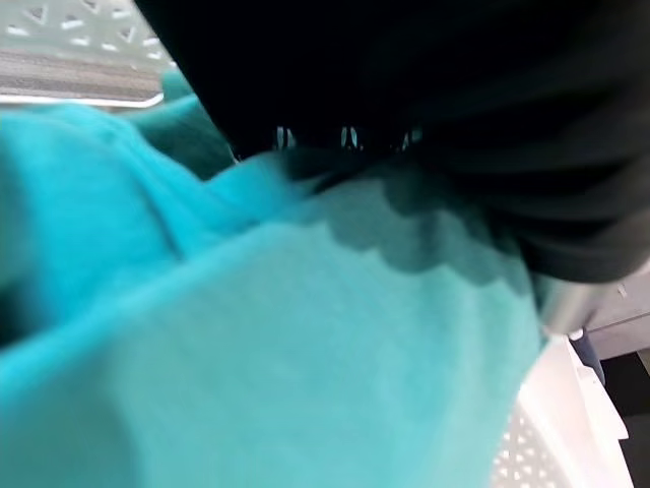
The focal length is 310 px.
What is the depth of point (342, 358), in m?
0.065
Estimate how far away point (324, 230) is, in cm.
7.3
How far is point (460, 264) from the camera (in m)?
0.082
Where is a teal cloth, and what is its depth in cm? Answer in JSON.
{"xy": [260, 329], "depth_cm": 6.1}
